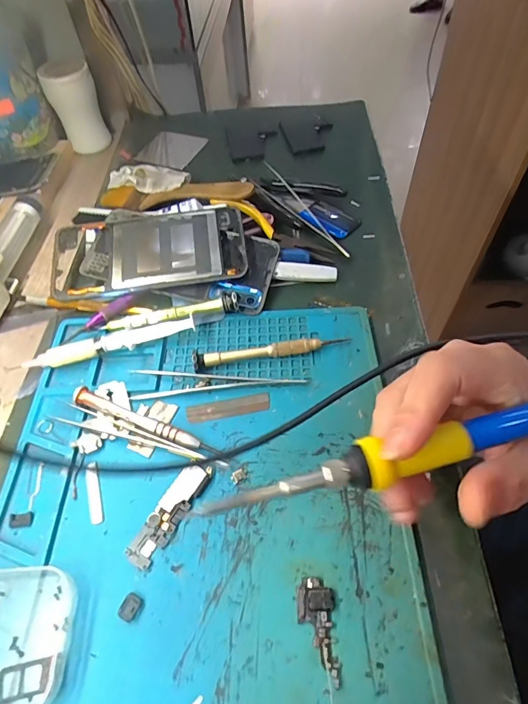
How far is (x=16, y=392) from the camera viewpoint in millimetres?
304

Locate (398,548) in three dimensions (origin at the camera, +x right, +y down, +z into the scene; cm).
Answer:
(7.4, 10.9, 22.5)

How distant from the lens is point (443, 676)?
19.4cm

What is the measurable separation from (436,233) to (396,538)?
1.222 metres

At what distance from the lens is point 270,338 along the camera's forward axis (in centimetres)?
31.6

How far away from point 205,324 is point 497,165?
84.2cm

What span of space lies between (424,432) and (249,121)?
464 millimetres

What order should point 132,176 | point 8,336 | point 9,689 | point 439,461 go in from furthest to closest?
point 132,176, point 8,336, point 9,689, point 439,461

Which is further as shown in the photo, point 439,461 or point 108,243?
point 108,243

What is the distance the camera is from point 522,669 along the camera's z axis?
1.163ft

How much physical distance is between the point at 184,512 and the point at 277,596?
0.070 m

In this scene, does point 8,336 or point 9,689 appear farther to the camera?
point 8,336

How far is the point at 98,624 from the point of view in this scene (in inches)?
8.50

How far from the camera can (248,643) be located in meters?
0.209

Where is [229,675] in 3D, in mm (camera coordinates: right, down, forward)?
(-17, 160, 202)

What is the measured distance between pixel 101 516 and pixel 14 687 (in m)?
0.083

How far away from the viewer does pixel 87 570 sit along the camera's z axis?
0.229 metres

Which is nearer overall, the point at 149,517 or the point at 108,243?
the point at 149,517

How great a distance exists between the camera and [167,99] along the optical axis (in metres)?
1.083

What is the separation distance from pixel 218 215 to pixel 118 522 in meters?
0.251

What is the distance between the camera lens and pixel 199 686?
20.0cm

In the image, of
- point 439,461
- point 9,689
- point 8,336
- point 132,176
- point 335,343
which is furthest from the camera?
point 132,176

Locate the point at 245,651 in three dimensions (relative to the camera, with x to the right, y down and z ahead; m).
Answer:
(-0.009, 0.152, 0.207)
